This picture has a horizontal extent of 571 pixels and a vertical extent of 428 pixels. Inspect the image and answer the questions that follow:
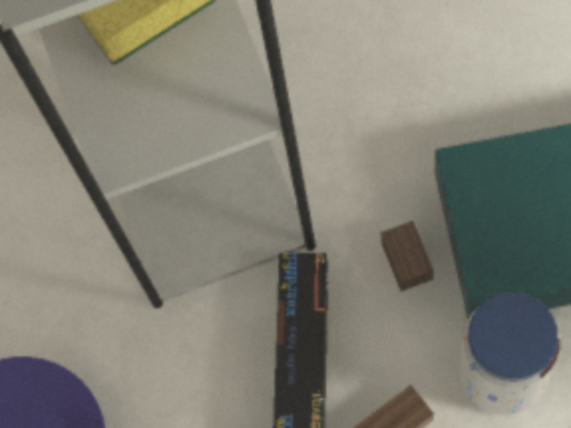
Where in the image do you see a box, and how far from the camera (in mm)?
(562, 214), 1321 mm

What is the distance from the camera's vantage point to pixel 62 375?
134.6 centimetres

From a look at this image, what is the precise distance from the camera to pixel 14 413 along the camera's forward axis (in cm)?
135.3

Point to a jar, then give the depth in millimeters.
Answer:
(508, 353), 1204 millimeters

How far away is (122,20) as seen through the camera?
112.3cm

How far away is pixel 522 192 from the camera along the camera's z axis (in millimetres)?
1331

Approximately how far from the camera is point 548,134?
4.425 feet

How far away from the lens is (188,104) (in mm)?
1137

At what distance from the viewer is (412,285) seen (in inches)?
53.68

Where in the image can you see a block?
[406, 255]
